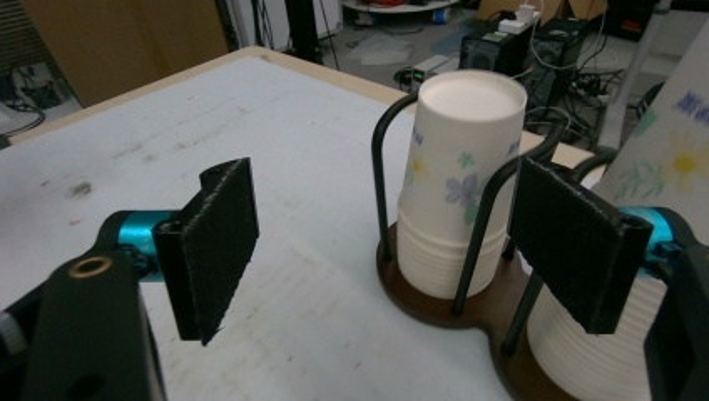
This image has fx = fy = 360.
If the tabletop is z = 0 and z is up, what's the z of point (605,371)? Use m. It's 0.04 m up.
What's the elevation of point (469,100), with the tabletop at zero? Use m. It's 0.14 m up.
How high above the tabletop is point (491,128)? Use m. Its height is 0.14 m.
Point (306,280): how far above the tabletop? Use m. It's 0.00 m up.
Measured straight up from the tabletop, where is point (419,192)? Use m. It's 0.09 m up.
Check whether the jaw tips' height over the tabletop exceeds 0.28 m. No
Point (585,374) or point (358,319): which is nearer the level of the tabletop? Point (358,319) is lower.
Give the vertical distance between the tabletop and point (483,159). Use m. Its height is 0.12 m.
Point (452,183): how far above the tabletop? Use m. Its height is 0.11 m.
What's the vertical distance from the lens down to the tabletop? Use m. The camera is at 0.23 m.
